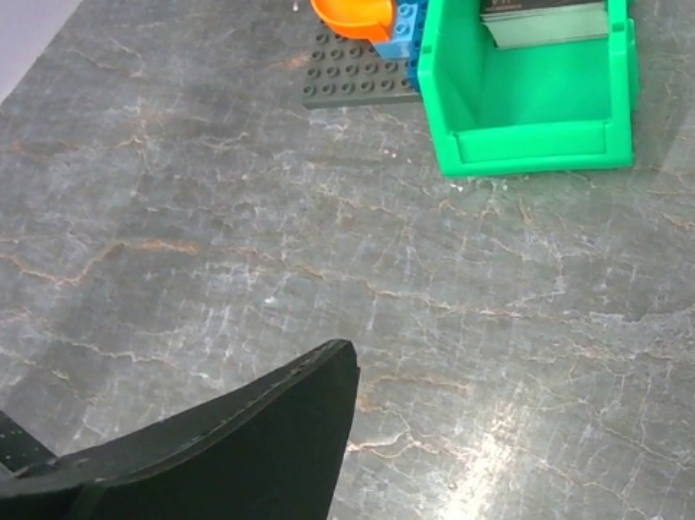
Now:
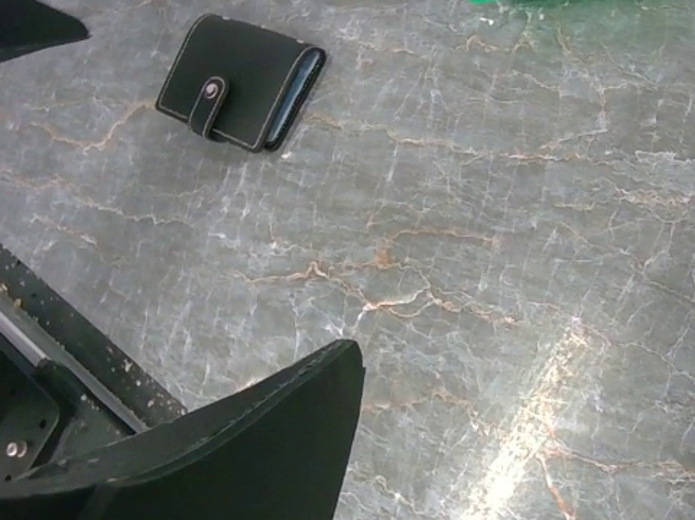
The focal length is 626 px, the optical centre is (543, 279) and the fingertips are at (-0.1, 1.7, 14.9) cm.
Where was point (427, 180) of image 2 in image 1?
[405, 331]
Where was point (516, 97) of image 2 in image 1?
[484, 258]
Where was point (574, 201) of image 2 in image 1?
[538, 354]
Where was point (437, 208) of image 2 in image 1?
[414, 357]
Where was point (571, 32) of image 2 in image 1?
[531, 203]
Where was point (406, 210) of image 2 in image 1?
[386, 357]
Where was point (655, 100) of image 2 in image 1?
[604, 268]
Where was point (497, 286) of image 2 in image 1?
[472, 430]
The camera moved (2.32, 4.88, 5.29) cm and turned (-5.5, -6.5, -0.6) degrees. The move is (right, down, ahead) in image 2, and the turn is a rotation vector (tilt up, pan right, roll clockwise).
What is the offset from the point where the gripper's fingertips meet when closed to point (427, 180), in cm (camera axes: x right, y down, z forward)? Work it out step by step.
Match in image 1: (405, 331)
Lens distortion: small
With the camera's turn undone = (405, 331) rotated by (5.5, 6.5, 0.6) degrees = (478, 269)
Disparity in y = 269 − 180 = 89 px
Pixels from centre = 269 − 279 = -10 px
Depth = (focal length × move down − pixels from centre × move ahead) / disparity = (626 × 4.88 − (-10) × 5.29) / 89 = (3054.88 − (-52.9)) / 89 = 3107.78 / 89 = 34.9 cm
Right of the camera = (x − centre x) × depth / focal length = (427 − 543) × 34.9 / 626 = -6.5 cm
Down from the camera = (y − centre y) × depth / focal length = (180 − 279) × 34.9 / 626 = -5.5 cm
From the fingertips = (right, down, depth) − fingertips = (-6.5, -5.5, 34.9) − (-0.1, 1.7, 14.9) = (-6.4, -7.2, 20.0) cm
Between the fingers? no
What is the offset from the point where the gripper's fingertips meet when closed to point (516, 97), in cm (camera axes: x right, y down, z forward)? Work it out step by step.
Match in image 1: (484, 258)
Lens distortion: small
With the camera's turn undone = (484, 258) rotated by (5.5, 6.5, 0.6) degrees = (556, 197)
Disparity in y = 197 − 97 = 100 px
Pixels from centre = 197 − 279 = -82 px
Depth = (focal length × move down − pixels from centre × move ahead) / disparity = (626 × 4.88 − (-82) × 5.29) / 100 = (3054.88 − (-433.78)) / 100 = 3488.66 / 100 = 34.9 cm
Right of the camera = (x − centre x) × depth / focal length = (516 − 543) × 34.9 / 626 = -1.5 cm
Down from the camera = (y − centre y) × depth / focal length = (97 − 279) × 34.9 / 626 = -10.1 cm
From the fingertips = (right, down, depth) − fingertips = (-1.5, -10.1, 34.9) − (-0.1, 1.7, 14.9) = (-1.4, -11.8, 20.0) cm
Between the fingers? no
